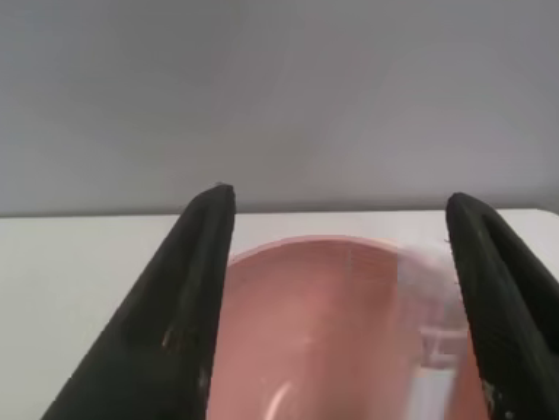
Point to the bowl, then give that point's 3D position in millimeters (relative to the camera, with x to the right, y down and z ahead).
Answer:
(319, 339), at (20, 65, 237)

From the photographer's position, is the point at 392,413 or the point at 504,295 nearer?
the point at 504,295

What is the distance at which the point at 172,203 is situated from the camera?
0.997ft

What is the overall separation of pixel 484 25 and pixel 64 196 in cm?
24.9

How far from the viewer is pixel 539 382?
7.8 cm

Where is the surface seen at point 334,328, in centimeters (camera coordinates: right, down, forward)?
(2.8, 6.0, 23.5)

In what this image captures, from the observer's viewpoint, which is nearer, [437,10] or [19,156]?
[437,10]

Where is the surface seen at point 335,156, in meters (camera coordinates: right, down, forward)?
(0.032, -0.030, 0.266)

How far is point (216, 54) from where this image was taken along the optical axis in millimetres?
208

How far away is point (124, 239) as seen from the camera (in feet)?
0.987

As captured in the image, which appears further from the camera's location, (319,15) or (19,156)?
(19,156)

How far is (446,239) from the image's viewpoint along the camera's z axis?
293mm

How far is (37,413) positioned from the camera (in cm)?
24.6

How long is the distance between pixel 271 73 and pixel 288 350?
134 millimetres

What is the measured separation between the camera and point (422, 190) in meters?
0.294

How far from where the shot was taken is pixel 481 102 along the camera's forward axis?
0.233 m

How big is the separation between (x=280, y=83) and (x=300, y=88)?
10mm

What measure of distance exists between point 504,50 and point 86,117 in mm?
199
